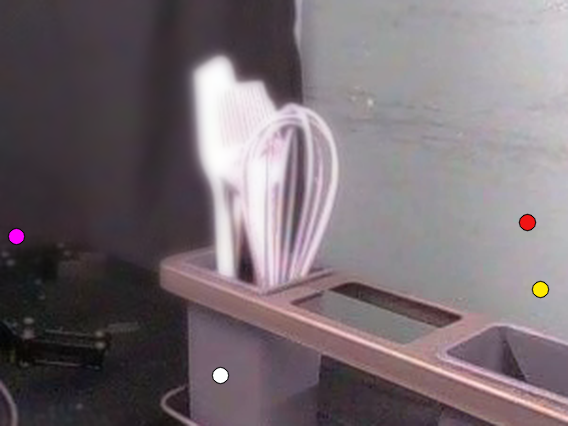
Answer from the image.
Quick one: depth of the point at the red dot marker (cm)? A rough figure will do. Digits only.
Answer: 85
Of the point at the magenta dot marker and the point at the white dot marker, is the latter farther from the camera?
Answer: no
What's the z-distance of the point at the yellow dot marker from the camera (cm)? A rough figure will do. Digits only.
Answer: 85
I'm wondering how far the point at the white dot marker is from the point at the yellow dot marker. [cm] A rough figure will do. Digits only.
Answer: 58
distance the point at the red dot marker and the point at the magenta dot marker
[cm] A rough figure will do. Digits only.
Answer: 60
